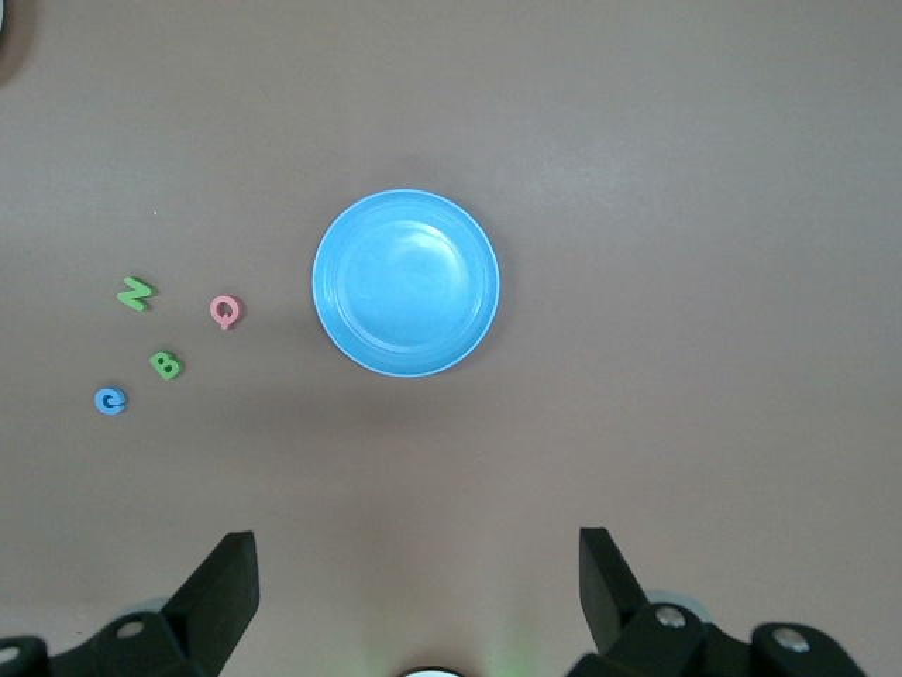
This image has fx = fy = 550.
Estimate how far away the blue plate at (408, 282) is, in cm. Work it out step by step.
Real span ≈ 19.9 cm
Opposite edges: (405, 189), (405, 377)
Span in the image = 377 - 189 = 188 px
Depth = focal length × real span / span in the image = 550 × 19.9 / 188 = 58.2 cm
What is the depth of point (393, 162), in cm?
57.8
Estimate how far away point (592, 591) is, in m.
0.140
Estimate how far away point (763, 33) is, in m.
0.542
